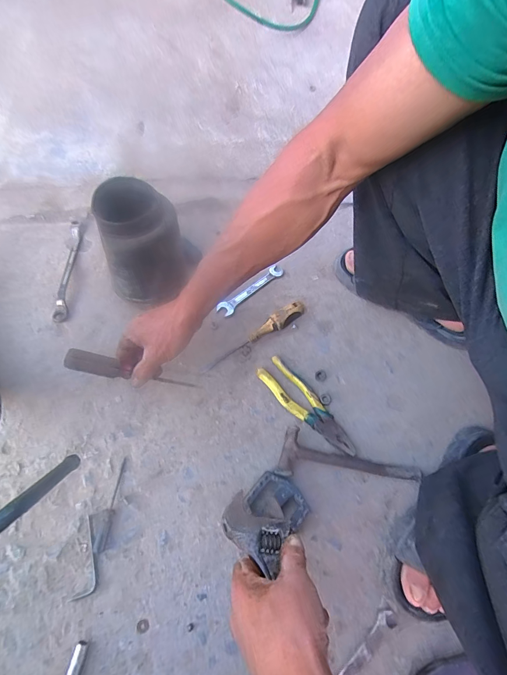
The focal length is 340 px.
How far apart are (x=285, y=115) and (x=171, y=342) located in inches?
24.11

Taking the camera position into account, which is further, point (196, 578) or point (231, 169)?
point (231, 169)

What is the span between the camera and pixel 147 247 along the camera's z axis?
504mm

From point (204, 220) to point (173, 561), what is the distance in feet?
1.98

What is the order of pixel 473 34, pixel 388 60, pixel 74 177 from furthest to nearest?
1. pixel 74 177
2. pixel 388 60
3. pixel 473 34

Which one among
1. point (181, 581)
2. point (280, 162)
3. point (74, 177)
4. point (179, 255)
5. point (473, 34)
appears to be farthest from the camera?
point (74, 177)

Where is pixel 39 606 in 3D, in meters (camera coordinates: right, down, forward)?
(-0.278, 0.351, 0.437)

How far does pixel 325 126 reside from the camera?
319mm

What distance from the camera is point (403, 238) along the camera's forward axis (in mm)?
467

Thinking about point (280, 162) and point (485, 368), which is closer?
point (280, 162)

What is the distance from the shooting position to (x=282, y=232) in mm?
387

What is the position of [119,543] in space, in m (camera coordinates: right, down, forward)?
(-0.188, 0.288, 0.468)

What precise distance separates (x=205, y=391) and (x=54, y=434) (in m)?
0.24

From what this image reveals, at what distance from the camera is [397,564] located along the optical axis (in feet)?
1.49

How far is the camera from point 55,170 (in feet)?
2.35

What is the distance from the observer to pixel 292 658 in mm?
241

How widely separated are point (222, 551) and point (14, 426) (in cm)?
37.2

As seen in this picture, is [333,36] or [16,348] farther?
[333,36]

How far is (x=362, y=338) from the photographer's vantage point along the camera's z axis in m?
0.61

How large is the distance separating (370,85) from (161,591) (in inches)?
24.21

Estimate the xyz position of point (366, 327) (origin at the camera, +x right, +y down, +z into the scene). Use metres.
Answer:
(0.210, -0.019, 0.622)

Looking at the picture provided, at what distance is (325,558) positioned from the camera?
0.47 meters

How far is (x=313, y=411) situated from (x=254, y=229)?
0.31 metres
